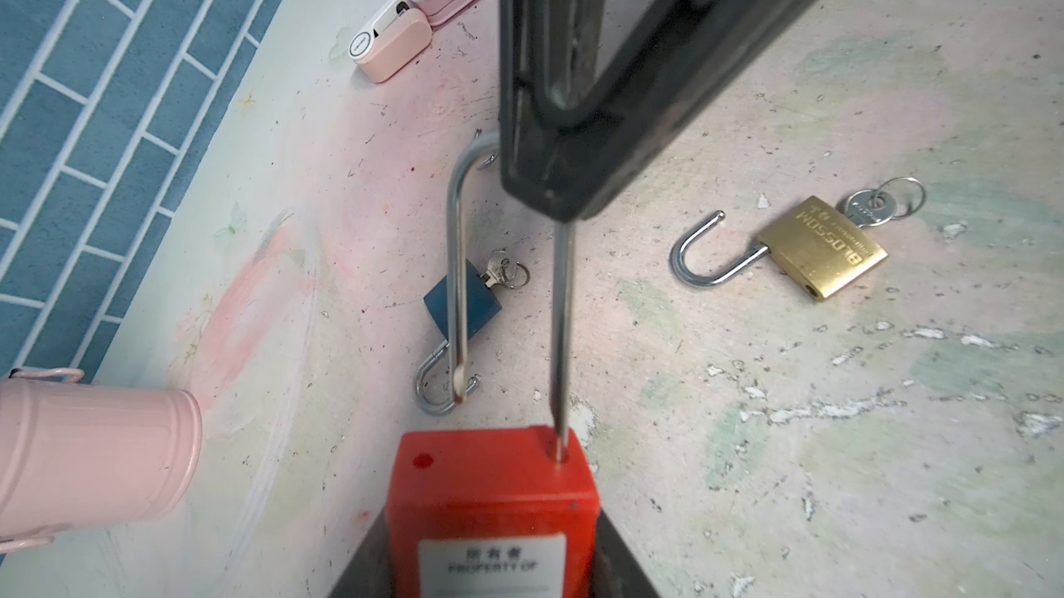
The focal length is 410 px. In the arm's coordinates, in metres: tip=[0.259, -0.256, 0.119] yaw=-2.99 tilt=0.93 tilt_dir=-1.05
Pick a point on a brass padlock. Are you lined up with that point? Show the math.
Brass padlock: at (822, 251)
Spot straight below the gripper: (485, 521)
Error right in the image ≈ 0.106 m
Error up in the image ≈ 0.084 m
Image right, in the arm's axes = (cos(yaw), sin(yaw)) = (cos(-2.99), sin(-2.99)) = (-0.989, -0.151)
Image up, in the arm's axes = (-sin(yaw), cos(yaw)) = (0.151, -0.989)
Move = error right × image right + error up × image up = 0.106 × (-0.989, -0.151) + 0.084 × (0.151, -0.989) = (-0.092, -0.099) m
Target = tip + move = (0.259, -0.256) + (-0.092, -0.099) = (0.167, -0.355) m
Distance to move = √((-0.092)² + (-0.099)²) = 0.135 m
Lined up (within 0.02 m)? 0.135 ≥ 0.02, so no
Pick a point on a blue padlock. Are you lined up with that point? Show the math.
Blue padlock: at (481, 305)
Spot straight below the gripper: (485, 521)
Error right in the image ≈ -0.050 m
Error up in the image ≈ 0.085 m
Image right, in the arm's axes = (cos(yaw), sin(yaw)) = (cos(-2.99), sin(-2.99)) = (-0.989, -0.151)
Image up, in the arm's axes = (-sin(yaw), cos(yaw)) = (0.151, -0.989)
Move = error right × image right + error up × image up = -0.050 × (-0.989, -0.151) + 0.085 × (0.151, -0.989) = (0.062, -0.077) m
Target = tip + move = (0.259, -0.256) + (0.062, -0.077) = (0.321, -0.333) m
Distance to move = √(0.062² + (-0.077)²) = 0.099 m
Lined up (within 0.02 m)? 0.099 ≥ 0.02, so no
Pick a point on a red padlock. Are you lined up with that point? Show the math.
Red padlock: at (489, 491)
Spot straight below the gripper: (485, 521)
Error right in the image ≈ 0.011 m
Error up in the image ≈ 0.007 m
Image right, in the arm's axes = (cos(yaw), sin(yaw)) = (cos(-2.99), sin(-2.99)) = (-0.989, -0.151)
Image up, in the arm's axes = (-sin(yaw), cos(yaw)) = (0.151, -0.989)
Move = error right × image right + error up × image up = 0.011 × (-0.989, -0.151) + 0.007 × (0.151, -0.989) = (-0.010, -0.009) m
Target = tip + move = (0.259, -0.256) + (-0.010, -0.009) = (0.249, -0.265) m
Distance to move = √((-0.010)² + (-0.009)²) = 0.013 m
Lined up (within 0.02 m)? 0.013 < 0.02, so yes
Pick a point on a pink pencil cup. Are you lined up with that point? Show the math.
Pink pencil cup: at (81, 453)
Spot straight below the gripper: (485, 521)
Error right in the image ≈ -0.305 m
Error up in the image ≈ 0.018 m
Image right, in the arm's axes = (cos(yaw), sin(yaw)) = (cos(-2.99), sin(-2.99)) = (-0.989, -0.151)
Image up, in the arm's axes = (-sin(yaw), cos(yaw)) = (0.151, -0.989)
Move = error right × image right + error up × image up = -0.305 × (-0.989, -0.151) + 0.018 × (0.151, -0.989) = (0.304, 0.028) m
Target = tip + move = (0.259, -0.256) + (0.304, 0.028) = (0.563, -0.228) m
Distance to move = √(0.304² + 0.028²) = 0.305 m
Lined up (within 0.02 m)? 0.305 ≥ 0.02, so no
